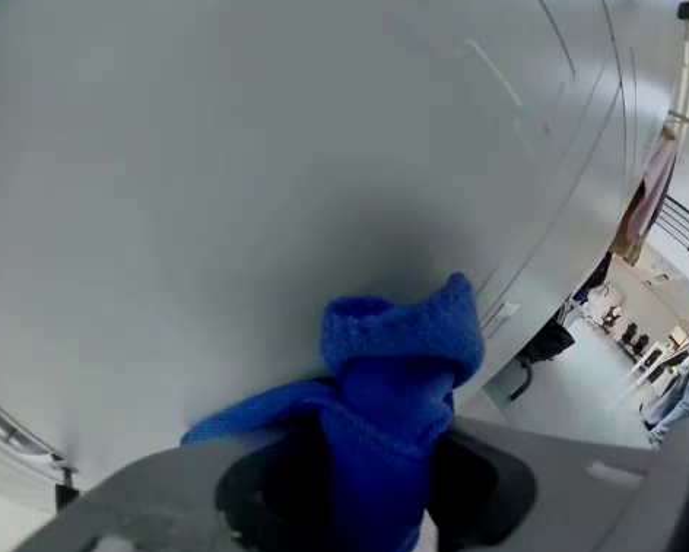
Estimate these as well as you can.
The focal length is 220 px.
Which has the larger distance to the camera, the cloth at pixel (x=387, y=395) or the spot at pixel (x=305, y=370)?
The spot at pixel (x=305, y=370)

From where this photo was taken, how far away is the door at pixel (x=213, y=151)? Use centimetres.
4.3 centimeters

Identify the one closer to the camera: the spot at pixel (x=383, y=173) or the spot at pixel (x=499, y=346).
The spot at pixel (x=383, y=173)

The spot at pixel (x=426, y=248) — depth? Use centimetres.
7.1 centimeters

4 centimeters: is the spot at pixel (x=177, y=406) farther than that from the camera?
Yes

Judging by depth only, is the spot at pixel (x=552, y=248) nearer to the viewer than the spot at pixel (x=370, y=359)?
No

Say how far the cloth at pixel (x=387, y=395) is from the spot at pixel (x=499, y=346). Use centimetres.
20.8 centimeters

